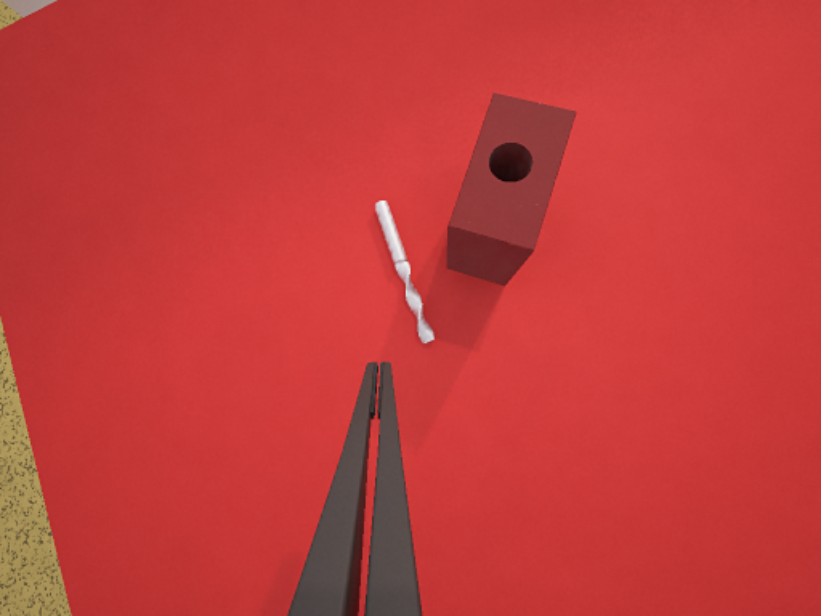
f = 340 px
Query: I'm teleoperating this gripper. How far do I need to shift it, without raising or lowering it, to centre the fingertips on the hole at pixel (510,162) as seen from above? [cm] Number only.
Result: 10.1
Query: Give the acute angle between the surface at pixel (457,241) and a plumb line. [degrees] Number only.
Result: 0
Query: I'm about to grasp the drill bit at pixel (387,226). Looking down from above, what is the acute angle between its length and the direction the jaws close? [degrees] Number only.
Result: 72
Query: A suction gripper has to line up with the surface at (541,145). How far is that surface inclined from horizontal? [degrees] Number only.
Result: 0
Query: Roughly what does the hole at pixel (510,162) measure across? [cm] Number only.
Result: 1.8
